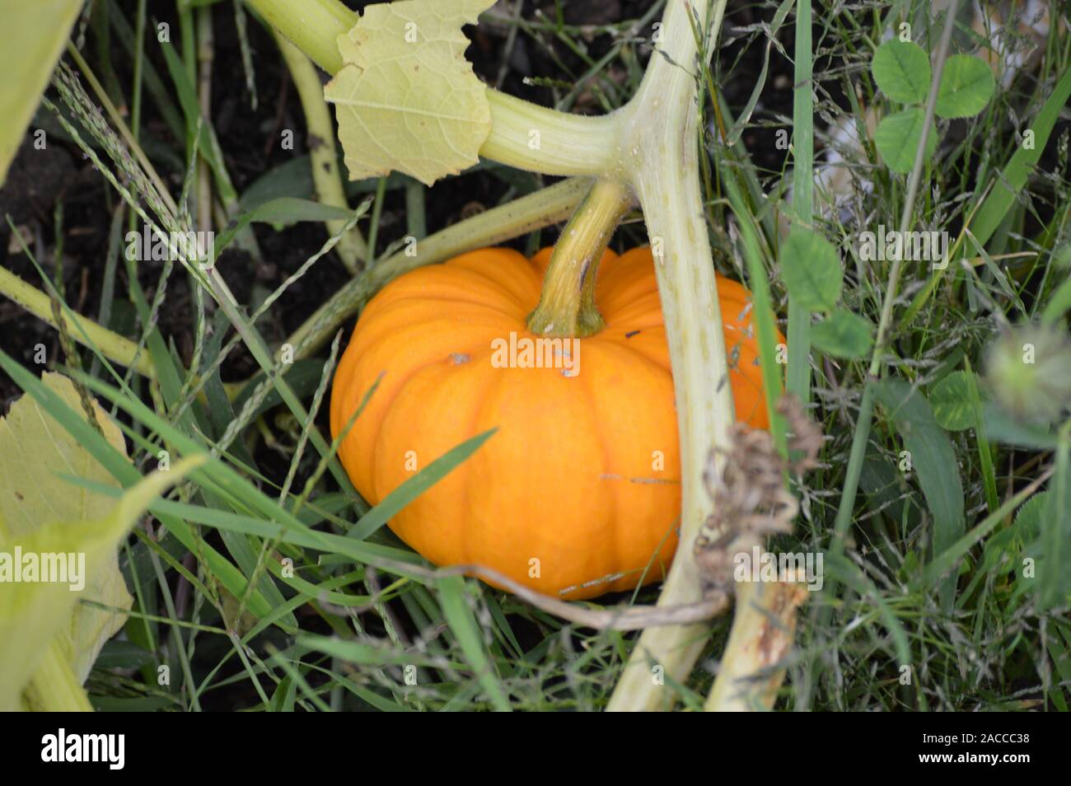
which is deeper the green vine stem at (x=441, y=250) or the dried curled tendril The green vine stem
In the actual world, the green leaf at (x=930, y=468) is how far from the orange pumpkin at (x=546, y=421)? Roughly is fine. 3 inches
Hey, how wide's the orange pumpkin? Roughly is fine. 4 inches
